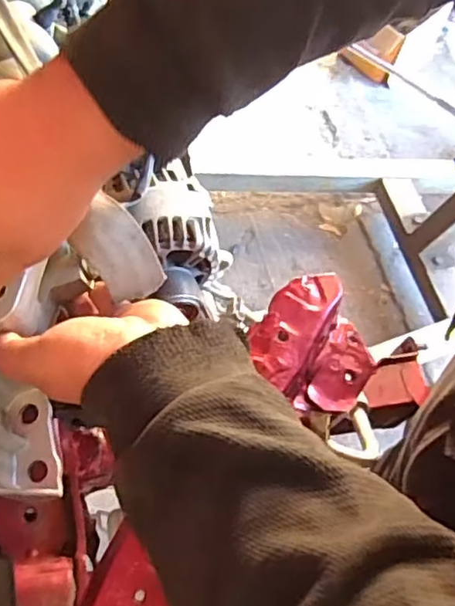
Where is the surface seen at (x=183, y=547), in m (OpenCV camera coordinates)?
(-0.024, 0.118, 0.316)

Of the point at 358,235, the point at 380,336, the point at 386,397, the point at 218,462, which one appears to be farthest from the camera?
the point at 358,235

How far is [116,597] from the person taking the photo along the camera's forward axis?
36.4 cm

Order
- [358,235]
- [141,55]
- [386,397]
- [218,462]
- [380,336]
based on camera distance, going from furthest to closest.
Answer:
1. [358,235]
2. [380,336]
3. [386,397]
4. [218,462]
5. [141,55]

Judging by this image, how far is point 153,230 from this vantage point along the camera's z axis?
1.735 ft

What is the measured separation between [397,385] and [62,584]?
38.2cm

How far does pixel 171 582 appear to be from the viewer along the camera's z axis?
319 millimetres

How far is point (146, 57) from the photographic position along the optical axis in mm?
286

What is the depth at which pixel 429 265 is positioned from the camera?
1559 mm

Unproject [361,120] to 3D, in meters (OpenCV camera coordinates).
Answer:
(0.412, -0.584, 1.912)

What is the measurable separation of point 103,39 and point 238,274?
1.313 m

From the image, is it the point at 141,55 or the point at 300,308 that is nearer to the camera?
the point at 141,55

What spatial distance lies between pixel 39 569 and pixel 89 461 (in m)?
0.118

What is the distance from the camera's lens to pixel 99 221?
0.418 m

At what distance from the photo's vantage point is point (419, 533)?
0.310m

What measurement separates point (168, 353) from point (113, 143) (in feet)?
0.419

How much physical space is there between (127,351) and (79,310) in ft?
0.490

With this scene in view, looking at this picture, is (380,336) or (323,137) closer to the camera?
(380,336)

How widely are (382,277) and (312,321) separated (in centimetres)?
127.7

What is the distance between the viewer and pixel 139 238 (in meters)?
0.437

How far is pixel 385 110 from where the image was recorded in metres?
1.932

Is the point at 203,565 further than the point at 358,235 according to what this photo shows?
No

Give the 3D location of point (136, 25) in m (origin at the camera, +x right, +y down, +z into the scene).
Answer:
(-0.045, -0.137, 0.282)
